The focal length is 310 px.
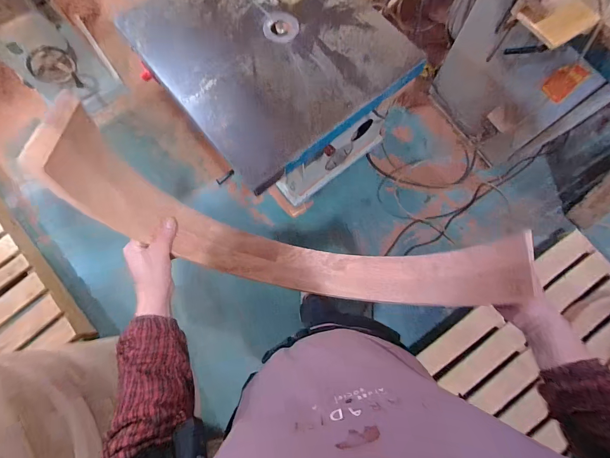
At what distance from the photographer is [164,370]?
431mm

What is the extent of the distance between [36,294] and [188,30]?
4.255ft

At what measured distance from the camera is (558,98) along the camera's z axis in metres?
1.092

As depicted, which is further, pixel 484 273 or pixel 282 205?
pixel 282 205

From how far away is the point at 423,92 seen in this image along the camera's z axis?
1653 mm

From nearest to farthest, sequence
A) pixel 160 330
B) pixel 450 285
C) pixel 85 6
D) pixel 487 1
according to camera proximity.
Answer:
pixel 160 330, pixel 450 285, pixel 487 1, pixel 85 6

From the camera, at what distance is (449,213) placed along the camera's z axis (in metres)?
1.579

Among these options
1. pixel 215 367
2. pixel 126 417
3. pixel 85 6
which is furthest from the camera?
pixel 85 6

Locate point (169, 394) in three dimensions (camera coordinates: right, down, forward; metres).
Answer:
(-0.183, 0.224, 0.419)

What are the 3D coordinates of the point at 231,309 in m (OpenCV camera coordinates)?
(-0.324, 0.356, 1.366)

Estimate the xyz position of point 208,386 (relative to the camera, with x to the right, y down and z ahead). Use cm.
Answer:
(-42.2, 68.7, 135.1)

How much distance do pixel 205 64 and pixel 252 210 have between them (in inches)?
33.29

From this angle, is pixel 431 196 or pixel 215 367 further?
pixel 431 196

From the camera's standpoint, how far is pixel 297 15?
854 millimetres

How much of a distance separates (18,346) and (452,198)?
2049 mm

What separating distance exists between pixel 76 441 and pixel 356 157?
4.685 feet

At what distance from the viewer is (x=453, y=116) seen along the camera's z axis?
1554mm

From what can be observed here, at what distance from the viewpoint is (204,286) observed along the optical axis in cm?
138.5

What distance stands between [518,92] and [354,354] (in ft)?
4.122

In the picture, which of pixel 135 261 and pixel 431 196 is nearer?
pixel 135 261

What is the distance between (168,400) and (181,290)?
3.422ft

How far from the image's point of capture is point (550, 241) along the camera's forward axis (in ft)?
5.455

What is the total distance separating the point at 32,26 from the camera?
1227 mm
